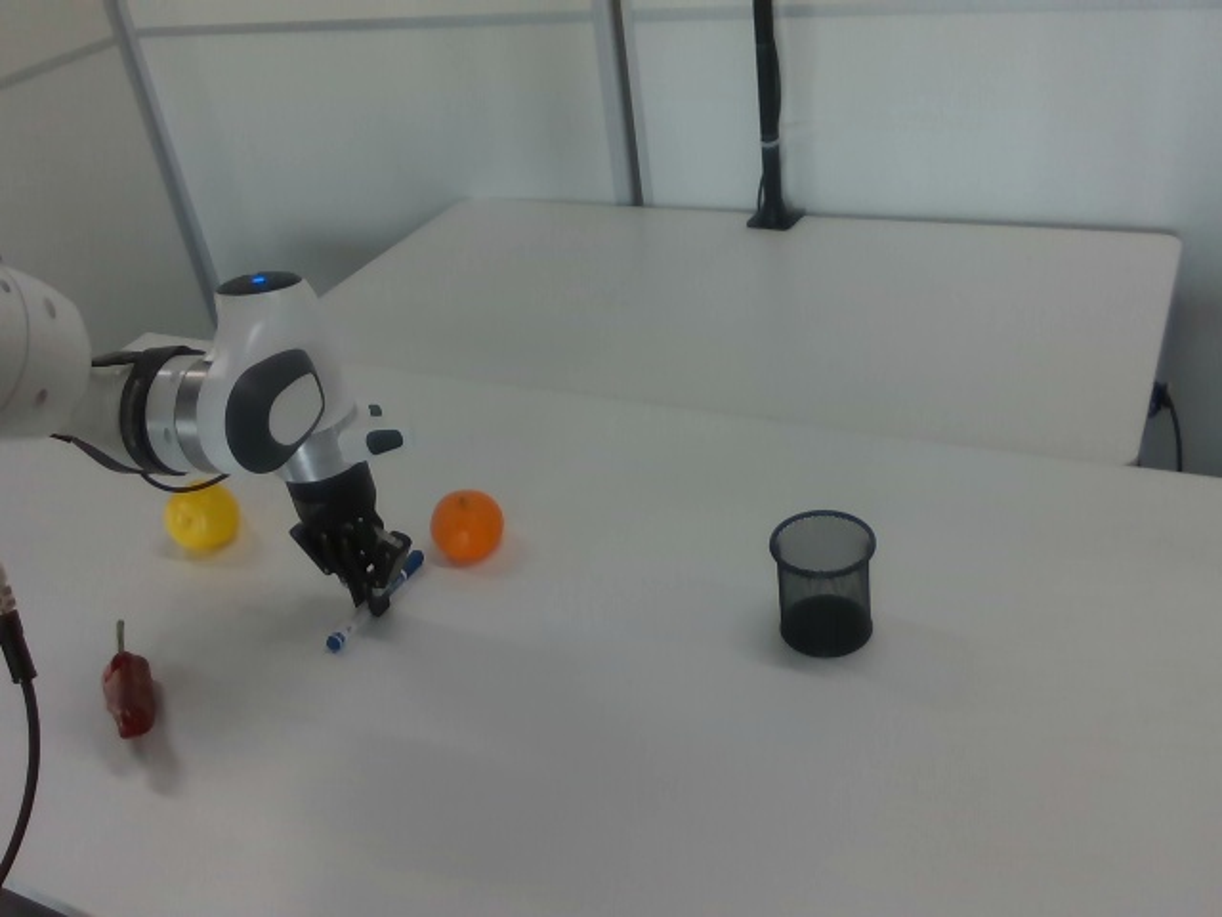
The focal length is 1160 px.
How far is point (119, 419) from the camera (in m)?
0.912
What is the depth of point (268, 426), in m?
0.900
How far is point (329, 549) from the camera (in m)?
1.106
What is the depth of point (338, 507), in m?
1.049
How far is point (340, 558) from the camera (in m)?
1.117
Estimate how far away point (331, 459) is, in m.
1.017
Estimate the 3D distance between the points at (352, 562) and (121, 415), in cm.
27.0
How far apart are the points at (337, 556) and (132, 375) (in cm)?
27.6
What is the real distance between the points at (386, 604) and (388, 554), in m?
0.091
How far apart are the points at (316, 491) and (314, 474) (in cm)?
2.3
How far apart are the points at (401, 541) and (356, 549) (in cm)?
4.7
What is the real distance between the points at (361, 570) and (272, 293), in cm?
29.4
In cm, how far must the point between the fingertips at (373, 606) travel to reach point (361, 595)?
1.7
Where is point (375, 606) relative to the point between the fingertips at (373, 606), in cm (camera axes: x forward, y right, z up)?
-2.0, 0.6, 0.3
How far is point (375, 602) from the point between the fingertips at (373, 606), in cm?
2.3
